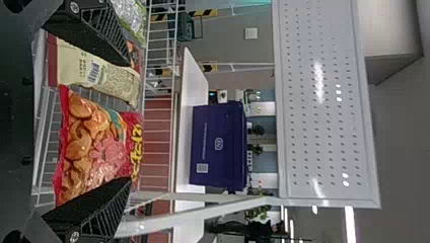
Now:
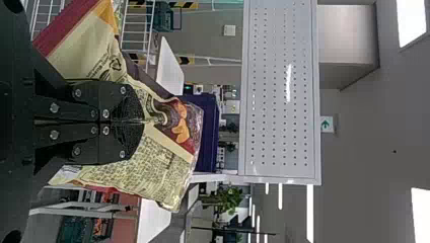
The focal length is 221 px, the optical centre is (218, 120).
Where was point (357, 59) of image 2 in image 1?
[396, 49]
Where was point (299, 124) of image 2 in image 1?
[346, 129]
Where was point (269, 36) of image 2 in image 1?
[302, 34]
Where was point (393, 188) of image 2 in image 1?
out of view
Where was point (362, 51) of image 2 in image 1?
[401, 40]
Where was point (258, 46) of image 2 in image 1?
[291, 45]
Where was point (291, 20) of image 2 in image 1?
[327, 13]
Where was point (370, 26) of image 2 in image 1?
[408, 12]
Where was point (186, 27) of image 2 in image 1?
[207, 35]
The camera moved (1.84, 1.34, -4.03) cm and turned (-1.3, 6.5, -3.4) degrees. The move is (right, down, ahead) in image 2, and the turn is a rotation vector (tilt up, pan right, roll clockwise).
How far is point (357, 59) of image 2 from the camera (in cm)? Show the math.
In image 1: (396, 49)
Lens distortion: small
With the camera's turn undone = (396, 49) rotated by (1.3, -6.5, 3.4) degrees = (363, 59)
Shift in x = 363 − 357 = 6 px, too small to triangulate
Estimated depth ≈ 223.9 cm
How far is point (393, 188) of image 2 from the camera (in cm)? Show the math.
In image 1: out of view, so can't triangulate
Estimated depth ≈ 194.4 cm
